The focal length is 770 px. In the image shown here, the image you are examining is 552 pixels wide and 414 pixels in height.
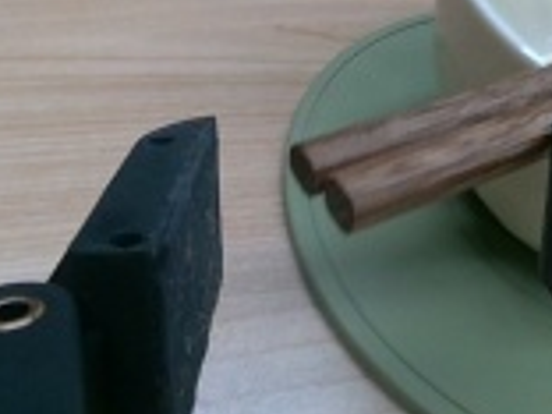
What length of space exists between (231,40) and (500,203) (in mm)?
103

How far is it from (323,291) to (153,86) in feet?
0.26

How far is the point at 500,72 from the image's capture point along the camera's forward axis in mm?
131

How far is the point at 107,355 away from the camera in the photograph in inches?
3.03

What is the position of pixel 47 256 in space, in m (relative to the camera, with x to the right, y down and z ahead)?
(-0.050, 0.011, 0.173)

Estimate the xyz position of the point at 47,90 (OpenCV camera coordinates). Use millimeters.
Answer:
(-61, -31, 206)

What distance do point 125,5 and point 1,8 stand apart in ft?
0.12

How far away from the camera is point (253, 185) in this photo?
7.54 inches

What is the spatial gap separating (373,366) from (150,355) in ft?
0.30

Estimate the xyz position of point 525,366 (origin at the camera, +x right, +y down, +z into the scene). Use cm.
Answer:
(5.2, 3.3, 16.2)

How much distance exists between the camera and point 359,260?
0.575 ft

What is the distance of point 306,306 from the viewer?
0.17 meters

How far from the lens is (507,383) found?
0.16 m

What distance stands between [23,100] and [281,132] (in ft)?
0.22

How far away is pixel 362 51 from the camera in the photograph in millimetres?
224

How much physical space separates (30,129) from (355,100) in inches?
3.37

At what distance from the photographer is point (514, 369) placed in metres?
0.16

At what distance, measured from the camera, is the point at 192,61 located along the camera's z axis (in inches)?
8.61
